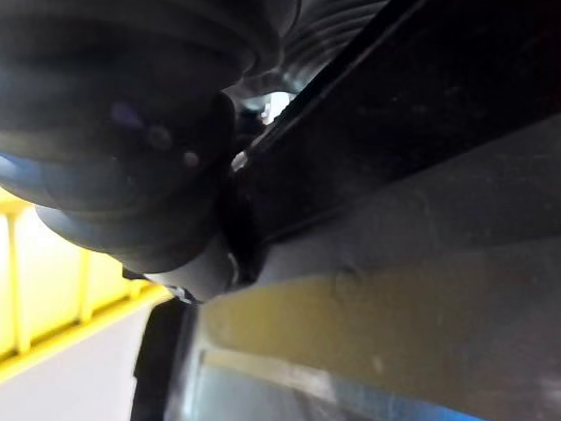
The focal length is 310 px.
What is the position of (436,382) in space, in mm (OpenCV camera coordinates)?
(31, 35, 64)

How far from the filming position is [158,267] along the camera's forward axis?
7.4 centimetres

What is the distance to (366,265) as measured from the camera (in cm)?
7.9

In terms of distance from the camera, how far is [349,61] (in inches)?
2.43

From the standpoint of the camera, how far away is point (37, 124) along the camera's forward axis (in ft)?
0.150

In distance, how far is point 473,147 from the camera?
57 mm

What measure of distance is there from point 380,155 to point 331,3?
0.111 ft

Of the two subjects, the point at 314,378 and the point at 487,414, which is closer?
the point at 487,414

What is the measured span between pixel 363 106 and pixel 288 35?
0.077 ft

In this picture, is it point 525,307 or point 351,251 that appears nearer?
point 525,307

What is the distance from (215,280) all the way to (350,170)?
4.8 centimetres

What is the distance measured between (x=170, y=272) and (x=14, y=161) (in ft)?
0.130

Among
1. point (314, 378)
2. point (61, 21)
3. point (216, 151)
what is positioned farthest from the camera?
point (314, 378)

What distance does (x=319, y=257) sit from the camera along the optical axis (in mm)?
88

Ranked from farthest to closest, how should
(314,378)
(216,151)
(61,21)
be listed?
(314,378) → (216,151) → (61,21)

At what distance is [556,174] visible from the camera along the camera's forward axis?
0.165ft

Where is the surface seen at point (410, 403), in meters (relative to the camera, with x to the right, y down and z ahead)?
(0.028, 0.042, 0.069)

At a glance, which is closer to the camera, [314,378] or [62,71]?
[62,71]

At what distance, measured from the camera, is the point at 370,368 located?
82mm

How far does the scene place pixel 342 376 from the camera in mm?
93

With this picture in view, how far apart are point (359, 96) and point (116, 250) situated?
6.1 centimetres

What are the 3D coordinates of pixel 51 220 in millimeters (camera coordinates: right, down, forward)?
(-50, 2, 65)
